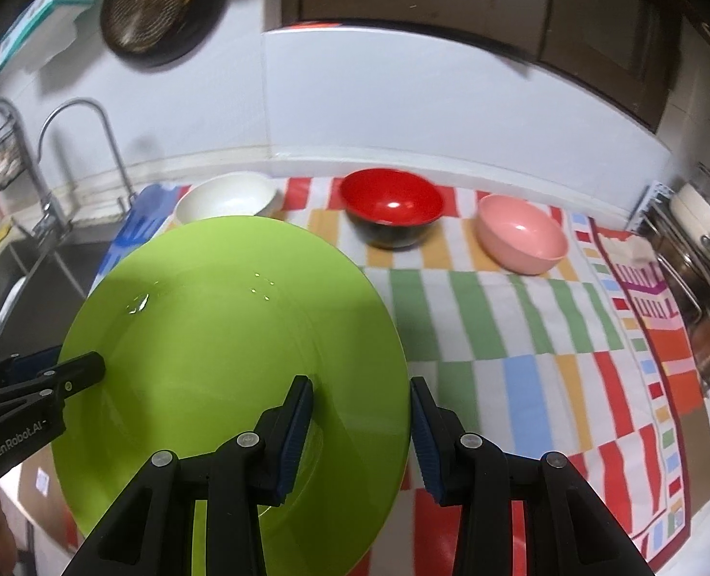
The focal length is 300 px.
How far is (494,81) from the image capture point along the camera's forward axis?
308 millimetres

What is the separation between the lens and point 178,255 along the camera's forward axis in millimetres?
166

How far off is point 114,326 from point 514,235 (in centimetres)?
43.8

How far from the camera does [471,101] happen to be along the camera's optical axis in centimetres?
33.8

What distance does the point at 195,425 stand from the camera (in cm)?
11.8

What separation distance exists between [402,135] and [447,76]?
11.6 centimetres

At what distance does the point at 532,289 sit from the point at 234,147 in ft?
1.55

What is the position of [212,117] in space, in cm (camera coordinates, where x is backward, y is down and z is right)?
(-36.5, -26.4, -21.8)

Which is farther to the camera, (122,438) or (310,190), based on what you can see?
(310,190)

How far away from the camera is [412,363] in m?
0.25

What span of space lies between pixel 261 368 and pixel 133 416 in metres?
0.08

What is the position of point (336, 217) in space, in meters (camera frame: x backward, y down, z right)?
(-0.382, -0.092, -0.024)

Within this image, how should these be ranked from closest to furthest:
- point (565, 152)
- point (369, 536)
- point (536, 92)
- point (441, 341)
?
point (369, 536)
point (441, 341)
point (536, 92)
point (565, 152)

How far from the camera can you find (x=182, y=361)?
13.7 cm

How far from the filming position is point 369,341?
12.2 cm

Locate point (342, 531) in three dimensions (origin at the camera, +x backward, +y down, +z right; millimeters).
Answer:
(-78, 85, -5)

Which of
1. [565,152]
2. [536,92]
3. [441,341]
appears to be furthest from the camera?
[565,152]

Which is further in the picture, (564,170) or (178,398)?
(564,170)

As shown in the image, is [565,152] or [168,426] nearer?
[168,426]

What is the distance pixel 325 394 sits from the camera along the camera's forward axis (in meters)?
0.12

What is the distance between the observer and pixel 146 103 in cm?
32.4

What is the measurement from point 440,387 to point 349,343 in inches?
5.86

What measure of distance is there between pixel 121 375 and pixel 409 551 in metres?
0.22
